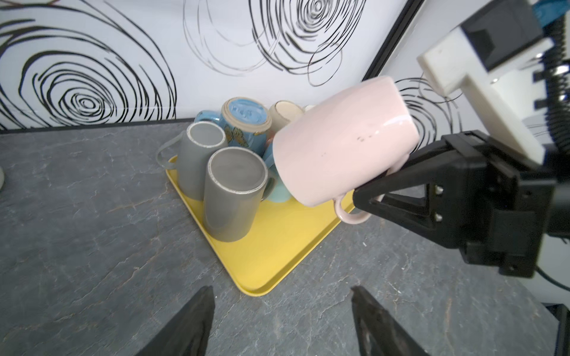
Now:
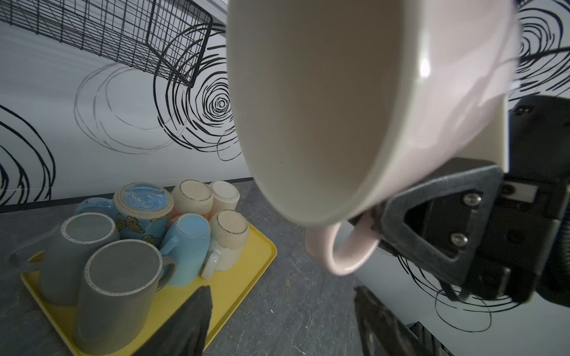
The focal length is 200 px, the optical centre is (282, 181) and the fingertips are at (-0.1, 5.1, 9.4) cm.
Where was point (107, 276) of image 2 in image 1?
[224, 175]
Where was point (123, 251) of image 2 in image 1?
[234, 156]
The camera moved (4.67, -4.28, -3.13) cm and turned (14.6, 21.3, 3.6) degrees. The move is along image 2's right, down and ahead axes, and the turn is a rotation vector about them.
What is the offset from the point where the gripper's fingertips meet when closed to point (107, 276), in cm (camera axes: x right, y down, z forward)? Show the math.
Same point in image 1: (224, 175)
Lens distortion: small, but non-square pixels can throw off triangulation
Estimated depth ≈ 22.4 cm
Right of the camera ≈ -19.8 cm
Down from the camera ≈ 10.0 cm
From the fingertips = (right, down, depth) - fingertips = (-19.8, 10.0, 22.4) - (-0.1, 5.1, 9.4) = (-19.7, 4.9, 13.0) cm
Would closing now pinch that exact spot? no
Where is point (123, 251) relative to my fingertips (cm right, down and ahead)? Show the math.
Same point in image 1: (234, 156)
Lens distortion: small, but non-square pixels can throw off triangulation
Estimated depth ≈ 25.2 cm
Right of the camera ≈ -20.2 cm
Down from the camera ≈ 8.3 cm
From the fingertips = (right, down, depth) - fingertips = (-20.2, 8.3, 25.2) - (-0.1, 5.1, 9.4) = (-20.1, 3.2, 15.8) cm
Would closing now pinch that exact spot? no
